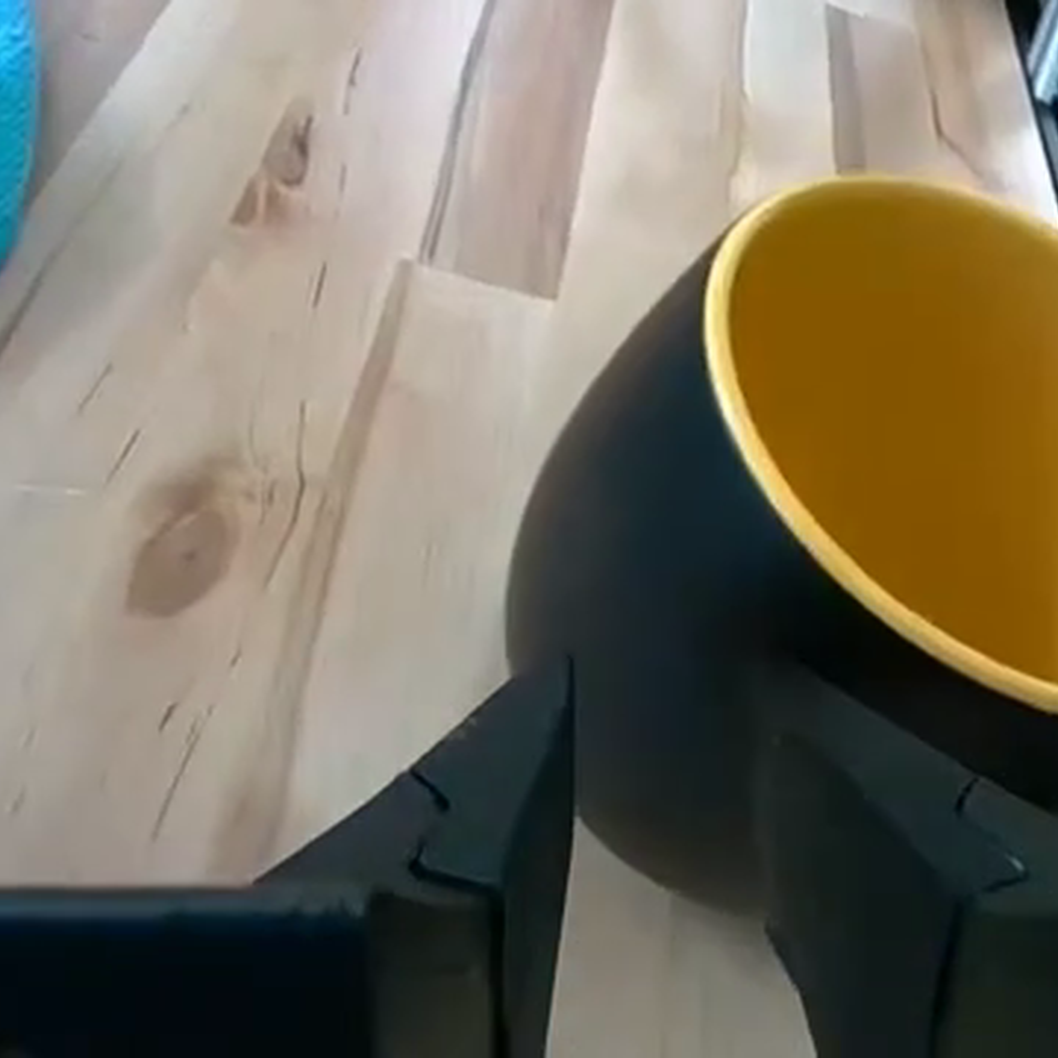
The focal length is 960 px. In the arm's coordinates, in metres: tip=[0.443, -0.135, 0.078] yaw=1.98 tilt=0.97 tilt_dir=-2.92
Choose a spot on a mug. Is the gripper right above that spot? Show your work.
Mug: at (912, 480)
Spot straight below the gripper: (608, 784)
Gap right in the picture ~ 0.055 m
Gap up in the picture ~ 0.058 m
Picture right, in the arm's axes = (cos(yaw), sin(yaw)) = (cos(1.98), sin(1.98)) = (-0.398, 0.917)
Picture up, in the arm's axes = (-sin(yaw), cos(yaw)) = (-0.917, -0.398)
Move = gap right * picture right + gap up * picture up = 0.055 * (-0.398, 0.917) + 0.058 * (-0.917, -0.398) = (-0.075, 0.027) m
Goal = tip + move = (0.443, -0.135) + (-0.075, 0.027) = (0.368, -0.108) m
Distance to move = sqrt((-0.075)**2 + 0.027**2) = 0.080 m
Lined up (within 0.02 m)? 0.080 >= 0.02, so no
